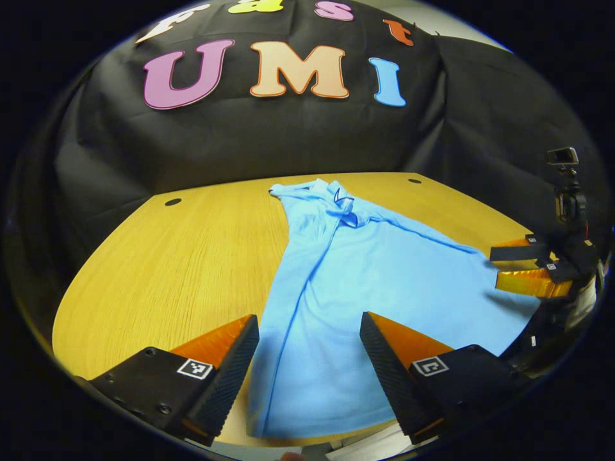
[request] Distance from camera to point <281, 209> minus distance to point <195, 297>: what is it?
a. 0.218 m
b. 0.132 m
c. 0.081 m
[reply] a
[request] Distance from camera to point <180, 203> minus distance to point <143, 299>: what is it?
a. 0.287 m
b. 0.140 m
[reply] a
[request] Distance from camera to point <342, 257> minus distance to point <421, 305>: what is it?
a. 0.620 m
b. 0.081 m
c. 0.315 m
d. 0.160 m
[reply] b
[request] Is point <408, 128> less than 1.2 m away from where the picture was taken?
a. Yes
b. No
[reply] a
